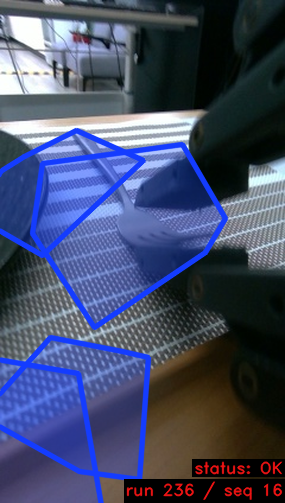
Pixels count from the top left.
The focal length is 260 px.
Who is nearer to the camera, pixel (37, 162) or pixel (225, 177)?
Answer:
Pixel (225, 177).
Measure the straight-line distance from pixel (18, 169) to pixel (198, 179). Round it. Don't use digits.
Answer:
Ten centimetres.
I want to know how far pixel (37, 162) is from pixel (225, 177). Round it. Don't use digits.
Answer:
Ten centimetres.
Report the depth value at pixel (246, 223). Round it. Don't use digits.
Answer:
Fifteen centimetres.
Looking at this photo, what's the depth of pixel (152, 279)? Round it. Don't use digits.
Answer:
Ten centimetres.
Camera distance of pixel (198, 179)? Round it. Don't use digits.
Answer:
Seven centimetres.
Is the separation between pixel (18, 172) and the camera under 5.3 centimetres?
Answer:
Nope.
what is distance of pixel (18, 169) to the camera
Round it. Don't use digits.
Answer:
Thirteen centimetres.
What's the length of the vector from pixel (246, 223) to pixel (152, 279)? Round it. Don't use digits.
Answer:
Eight centimetres.
